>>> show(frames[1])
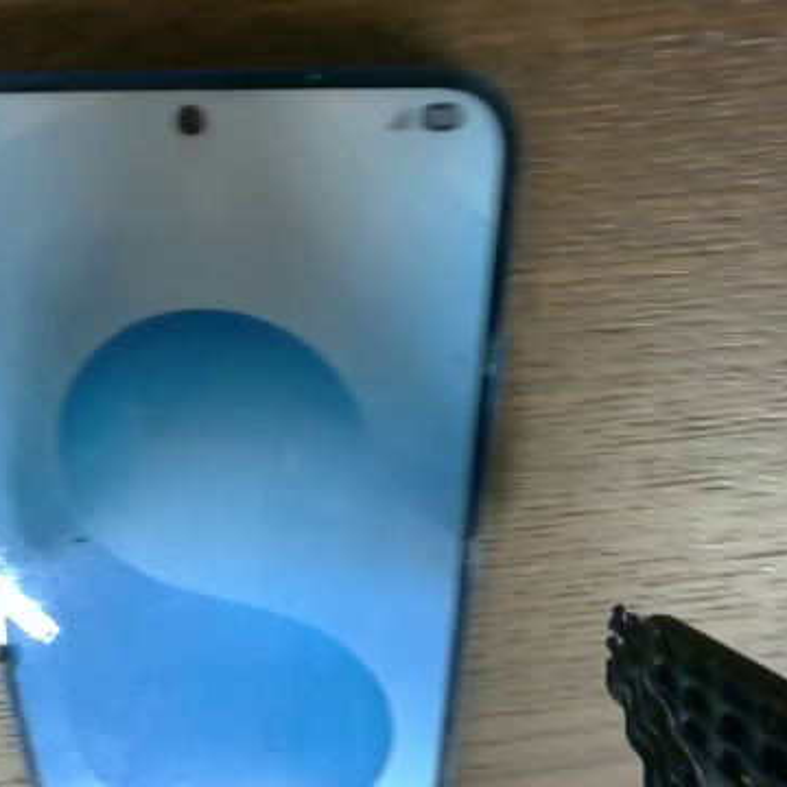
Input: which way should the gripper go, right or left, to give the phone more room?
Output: Right
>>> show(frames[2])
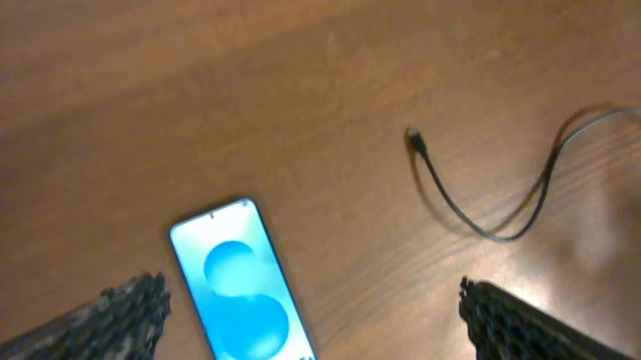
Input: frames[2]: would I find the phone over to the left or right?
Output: Left
